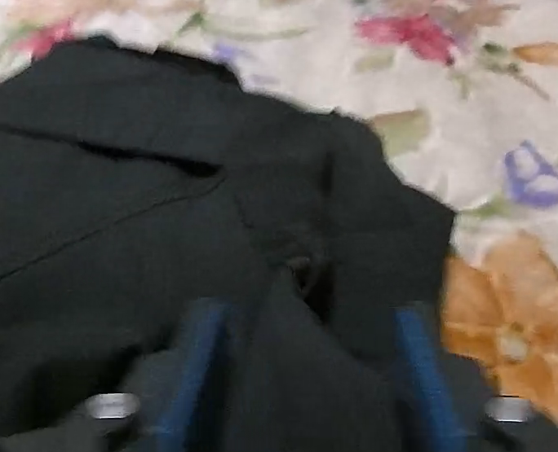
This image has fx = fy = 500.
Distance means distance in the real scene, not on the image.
measured distance the spot at <430, 134> to the spot at <64, 293>: 31 centimeters
depth reading for the spot at <121, 260>: 17 centimeters
the spot at <64, 293> vs the spot at <512, 316> farther: The spot at <512, 316>
further back: the spot at <462, 347> or the spot at <430, 134>: The spot at <430, 134>
depth of the spot at <543, 84>: 48 centimeters
range to the spot at <9, 38>: 44 centimeters
